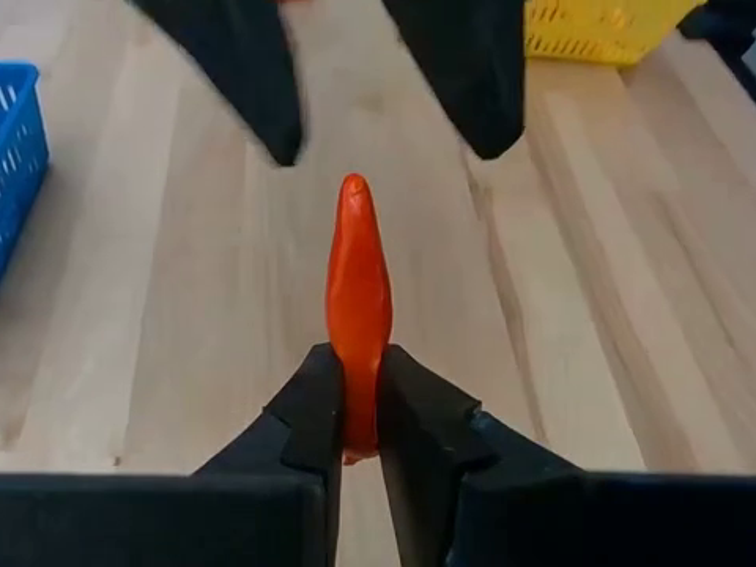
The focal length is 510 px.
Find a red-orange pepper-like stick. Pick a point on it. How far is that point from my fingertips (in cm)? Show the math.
Where the fingertips would meet: pixel (357, 377), depth ≈ 11.0 cm
Red-orange pepper-like stick: pixel (356, 284), depth ≈ 9.5 cm
Ahead = object depth - fingertip depth = 9.5 - 11.0 = -1.5 cm
Right of the fingertips ≈ -0.1 cm
Down from the fingertips ≈ -2.0 cm
Total distance = sqrt(ahead^2 + right^2 + down^2) = sqrt((-1.5)^2 + (-0.1)^2 + (-2.0)^2) = 2.5 cm
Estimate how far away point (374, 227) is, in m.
0.095
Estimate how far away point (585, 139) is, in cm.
34.6
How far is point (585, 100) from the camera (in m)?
0.369
